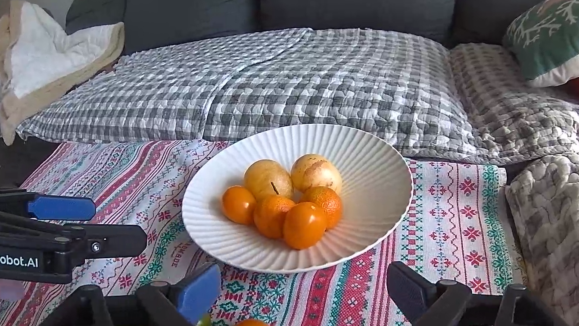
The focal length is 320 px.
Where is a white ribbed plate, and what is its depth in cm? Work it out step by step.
Location: (376, 176)
Endpoints: (183, 221), (410, 175)
Size in pixels = √((410 − 183)² + (221 − 175)²) = 232 px
Real size ≈ 20.3 cm
Distance from the camera = focal length × real size / size in pixels = 320 × 20.3 / 232 = 28.0 cm
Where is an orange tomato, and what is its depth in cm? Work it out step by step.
Location: (237, 199)
Endpoints: (235, 222), (241, 186)
Size in pixels = √((241 − 235)² + (222 − 186)²) = 36 px
Real size ≈ 3.2 cm
Distance from the camera = focal length × real size / size in pixels = 320 × 3.2 / 36 = 28.4 cm
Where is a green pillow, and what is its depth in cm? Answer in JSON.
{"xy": [546, 49], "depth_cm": 30.0}
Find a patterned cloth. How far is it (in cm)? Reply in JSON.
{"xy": [452, 234], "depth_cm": 26.1}
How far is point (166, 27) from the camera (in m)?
0.914
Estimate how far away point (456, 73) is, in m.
0.567
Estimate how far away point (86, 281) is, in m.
0.257
